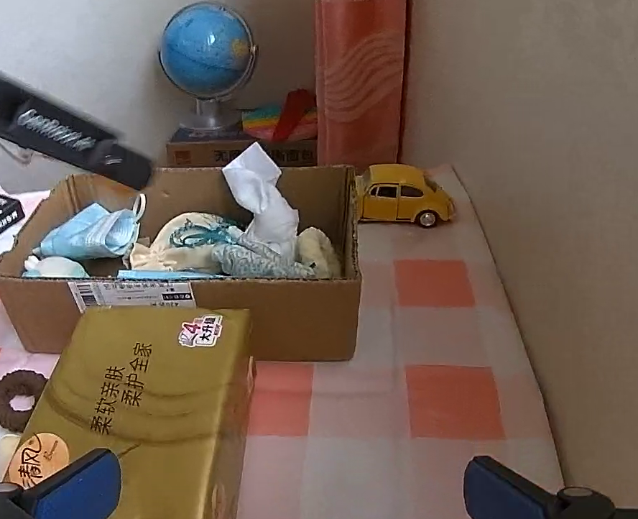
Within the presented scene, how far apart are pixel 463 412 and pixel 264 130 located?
0.92m

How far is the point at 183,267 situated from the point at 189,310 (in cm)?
10.2

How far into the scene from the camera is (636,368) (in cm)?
20.5

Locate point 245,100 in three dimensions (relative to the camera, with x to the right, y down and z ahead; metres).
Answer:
(-0.176, -0.394, 1.270)

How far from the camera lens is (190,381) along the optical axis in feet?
0.75

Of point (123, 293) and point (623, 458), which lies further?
point (123, 293)

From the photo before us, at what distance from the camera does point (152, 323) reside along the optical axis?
26.1cm

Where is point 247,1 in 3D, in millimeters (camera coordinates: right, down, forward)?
(-158, -605, 1139)

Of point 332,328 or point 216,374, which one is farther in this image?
point 332,328

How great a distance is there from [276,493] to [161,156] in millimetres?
1232

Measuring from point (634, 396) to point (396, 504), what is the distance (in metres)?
0.12

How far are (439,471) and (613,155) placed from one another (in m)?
0.18

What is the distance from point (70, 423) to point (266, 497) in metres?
0.10

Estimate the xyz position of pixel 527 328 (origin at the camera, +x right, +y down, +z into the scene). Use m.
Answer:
(0.140, 0.043, 0.338)

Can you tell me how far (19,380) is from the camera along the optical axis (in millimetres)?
287

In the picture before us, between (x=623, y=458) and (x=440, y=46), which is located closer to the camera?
(x=623, y=458)

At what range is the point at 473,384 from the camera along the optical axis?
30.4cm

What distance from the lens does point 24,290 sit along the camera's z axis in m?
0.29

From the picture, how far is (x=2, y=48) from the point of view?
3.780 ft

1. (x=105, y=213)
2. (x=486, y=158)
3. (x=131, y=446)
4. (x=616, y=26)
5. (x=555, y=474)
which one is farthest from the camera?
(x=486, y=158)

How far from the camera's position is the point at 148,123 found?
4.274 feet

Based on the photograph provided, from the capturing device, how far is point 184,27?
1.00 meters

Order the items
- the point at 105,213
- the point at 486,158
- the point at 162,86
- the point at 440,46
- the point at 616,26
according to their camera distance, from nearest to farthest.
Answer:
the point at 616,26 → the point at 105,213 → the point at 486,158 → the point at 440,46 → the point at 162,86
